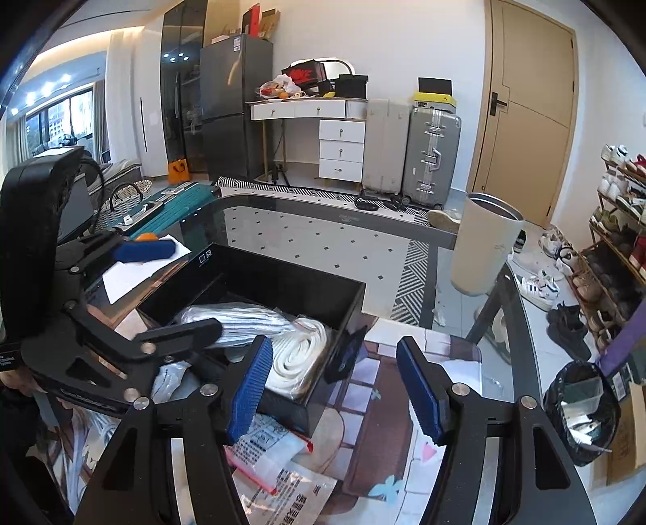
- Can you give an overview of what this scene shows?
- A gripper with blue-padded fingers reaches over a cluttered glass table that holds an open box, white cables and plastic packets. Behind it is a home interior with a white desk, two suitcases, a dark fridge and a closed door. Shoes fill a rack on the right and more are scattered on the floor nearby.
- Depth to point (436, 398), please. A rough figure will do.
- The depth is 7cm.
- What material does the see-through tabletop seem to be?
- Glass
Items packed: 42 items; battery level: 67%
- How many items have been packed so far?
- 42 items
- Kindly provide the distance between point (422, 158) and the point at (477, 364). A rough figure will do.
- Somewhere around 159cm.
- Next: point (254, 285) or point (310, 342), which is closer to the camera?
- Point (310, 342) is nearer the lens.
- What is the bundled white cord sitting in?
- An open black box
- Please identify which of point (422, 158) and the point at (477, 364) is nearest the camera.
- Pretty sure it's the point at (477, 364).
